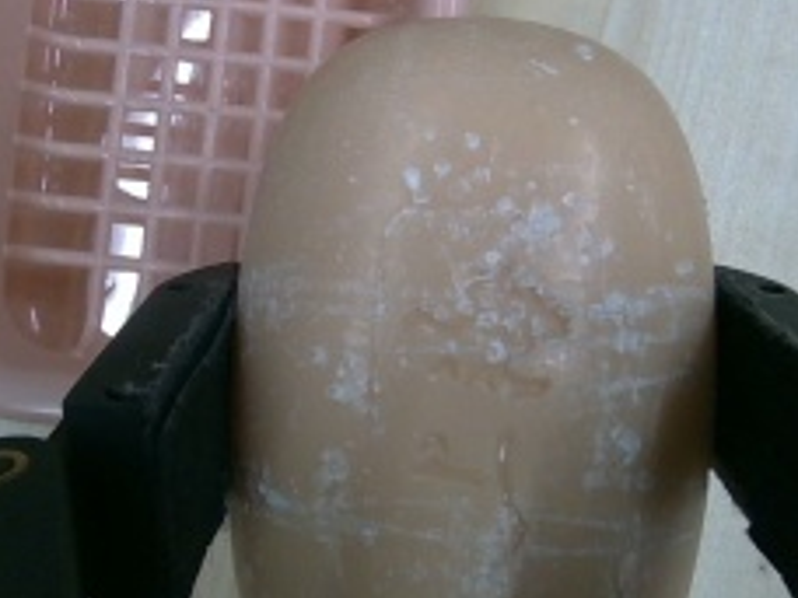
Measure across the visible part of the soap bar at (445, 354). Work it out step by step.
Real size ≈ 5.0 cm
Edges: (239, 349), (708, 361)
Size in the image = √((708 − 239)² + (361 − 349)²) = 469 px
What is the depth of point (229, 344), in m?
0.083
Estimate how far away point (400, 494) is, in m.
0.072
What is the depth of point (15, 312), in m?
0.132
